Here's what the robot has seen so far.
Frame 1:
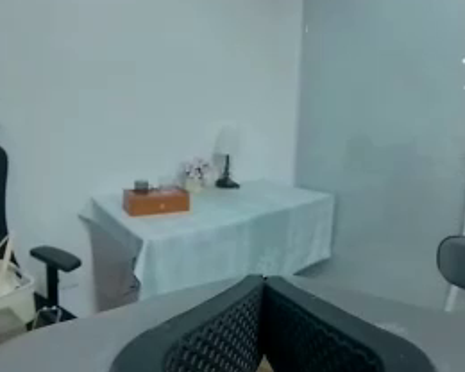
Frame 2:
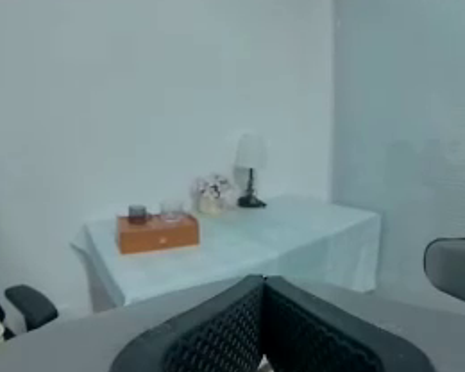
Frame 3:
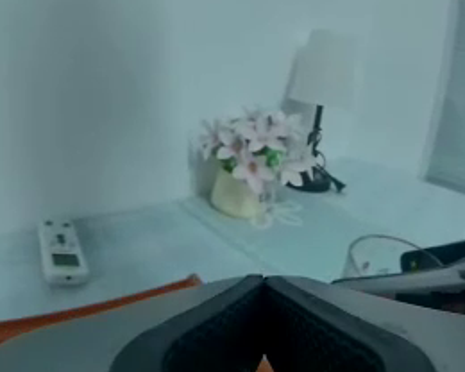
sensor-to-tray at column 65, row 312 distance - 0.172 meters.
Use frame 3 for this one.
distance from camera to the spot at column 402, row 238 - 0.446 meters.
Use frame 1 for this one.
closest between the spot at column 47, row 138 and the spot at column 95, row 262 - The spot at column 47, row 138.
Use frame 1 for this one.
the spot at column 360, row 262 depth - 1.562 meters.
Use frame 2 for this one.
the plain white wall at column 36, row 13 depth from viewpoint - 0.760 meters.
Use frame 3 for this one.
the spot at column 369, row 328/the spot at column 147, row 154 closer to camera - The spot at column 369, row 328.
